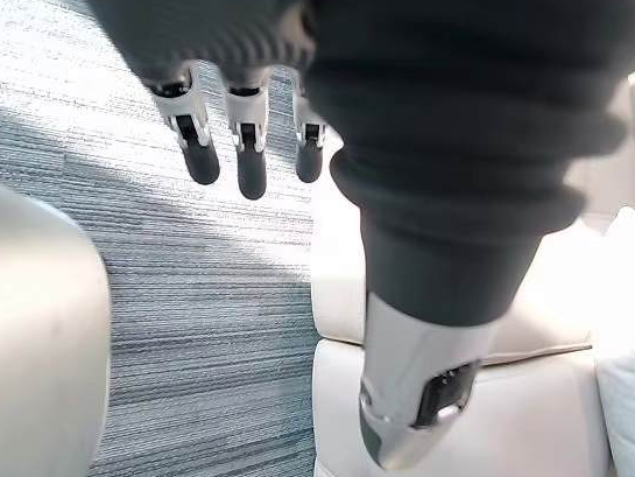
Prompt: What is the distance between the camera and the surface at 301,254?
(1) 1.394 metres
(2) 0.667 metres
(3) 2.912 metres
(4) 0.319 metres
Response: 2

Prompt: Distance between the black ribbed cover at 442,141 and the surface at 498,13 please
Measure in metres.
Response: 0.019 metres

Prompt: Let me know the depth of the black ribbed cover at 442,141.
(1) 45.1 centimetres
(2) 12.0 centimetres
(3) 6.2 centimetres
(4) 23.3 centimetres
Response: 3

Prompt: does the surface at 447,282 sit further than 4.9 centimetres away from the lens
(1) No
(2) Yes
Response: 2

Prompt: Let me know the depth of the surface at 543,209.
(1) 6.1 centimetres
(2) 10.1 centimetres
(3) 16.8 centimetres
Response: 1

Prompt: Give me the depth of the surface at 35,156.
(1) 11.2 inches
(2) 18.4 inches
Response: 2

